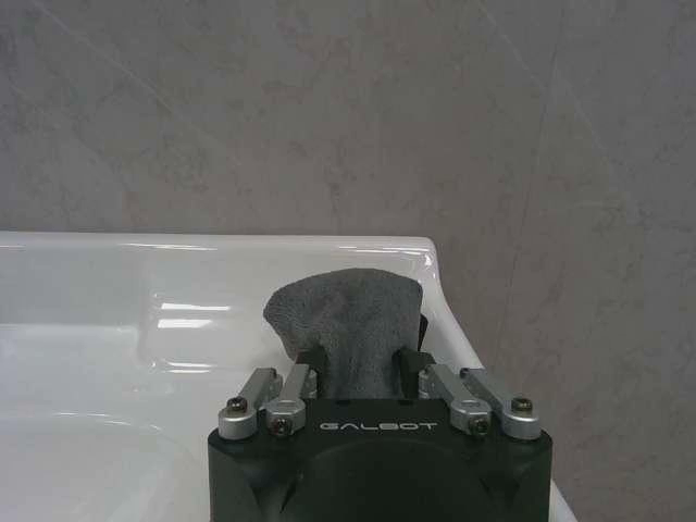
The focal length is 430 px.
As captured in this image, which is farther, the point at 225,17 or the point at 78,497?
the point at 225,17

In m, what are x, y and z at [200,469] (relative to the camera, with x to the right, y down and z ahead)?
(-0.074, 0.108, 0.222)

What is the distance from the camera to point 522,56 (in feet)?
1.00

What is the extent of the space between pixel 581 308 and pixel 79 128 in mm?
438

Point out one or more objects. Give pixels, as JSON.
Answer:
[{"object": "dark grey towel", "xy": [343, 310]}]

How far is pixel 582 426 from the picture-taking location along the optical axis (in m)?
0.44

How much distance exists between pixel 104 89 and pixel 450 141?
9.86 inches

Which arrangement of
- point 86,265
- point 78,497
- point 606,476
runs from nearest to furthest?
point 78,497 → point 86,265 → point 606,476

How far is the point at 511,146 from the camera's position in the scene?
12.90 inches

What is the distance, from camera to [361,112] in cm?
31.0

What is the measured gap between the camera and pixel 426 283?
1.033 feet

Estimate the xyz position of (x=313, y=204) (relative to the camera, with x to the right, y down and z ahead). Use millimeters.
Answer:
(-22, -46, 334)

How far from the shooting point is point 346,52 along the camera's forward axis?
295 mm

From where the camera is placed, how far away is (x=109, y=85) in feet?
0.96

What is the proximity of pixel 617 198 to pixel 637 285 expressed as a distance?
90 millimetres

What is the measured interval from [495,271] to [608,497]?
33.9 cm

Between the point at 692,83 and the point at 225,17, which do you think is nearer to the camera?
the point at 225,17

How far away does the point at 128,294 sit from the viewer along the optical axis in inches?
12.52
